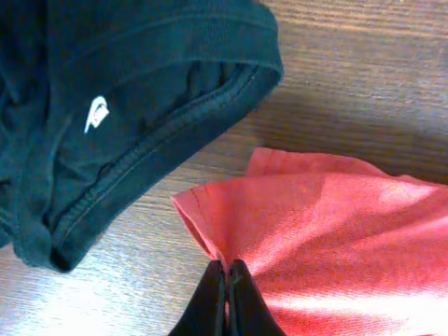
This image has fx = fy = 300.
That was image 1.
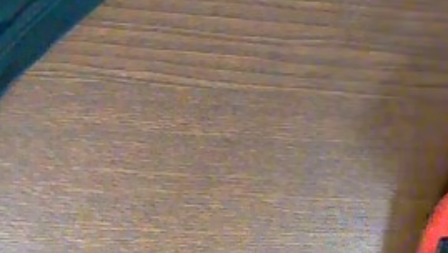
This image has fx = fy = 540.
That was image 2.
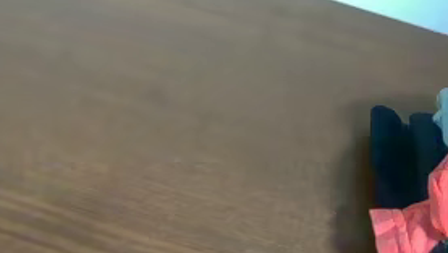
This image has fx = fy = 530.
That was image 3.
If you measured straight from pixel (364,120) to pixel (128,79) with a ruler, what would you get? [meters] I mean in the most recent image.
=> About 0.203 metres apart.
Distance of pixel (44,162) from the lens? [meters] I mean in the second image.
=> 0.270 metres.
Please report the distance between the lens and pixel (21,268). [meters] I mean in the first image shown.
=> I'd say 0.191 metres.
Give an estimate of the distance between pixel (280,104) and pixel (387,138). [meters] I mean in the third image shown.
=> About 0.087 metres apart.
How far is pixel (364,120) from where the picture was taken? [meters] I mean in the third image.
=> Estimated at 0.460 metres.
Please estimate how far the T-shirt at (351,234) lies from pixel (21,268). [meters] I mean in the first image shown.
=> ~0.197 metres
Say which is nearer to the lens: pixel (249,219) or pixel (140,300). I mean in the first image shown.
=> Pixel (249,219), by the look of it.
